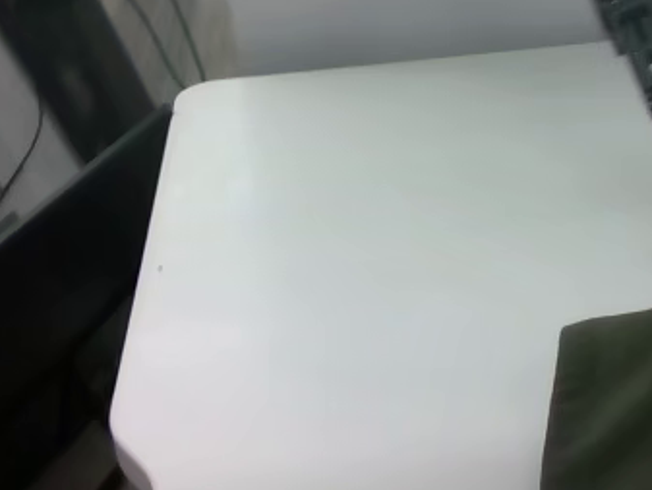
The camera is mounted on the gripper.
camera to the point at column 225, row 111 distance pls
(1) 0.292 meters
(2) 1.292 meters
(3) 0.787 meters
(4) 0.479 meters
(3) 0.787 meters
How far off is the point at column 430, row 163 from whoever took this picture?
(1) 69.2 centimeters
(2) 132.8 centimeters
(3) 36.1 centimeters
(1) 69.2 centimeters
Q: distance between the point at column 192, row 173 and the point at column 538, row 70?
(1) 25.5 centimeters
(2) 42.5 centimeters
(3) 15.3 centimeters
(1) 25.5 centimeters
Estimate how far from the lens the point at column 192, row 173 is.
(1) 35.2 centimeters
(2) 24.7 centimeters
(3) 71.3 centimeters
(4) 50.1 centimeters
(3) 71.3 centimeters
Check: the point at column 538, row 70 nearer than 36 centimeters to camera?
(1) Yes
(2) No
(2) No
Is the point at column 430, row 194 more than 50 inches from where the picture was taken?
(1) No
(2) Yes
(1) No
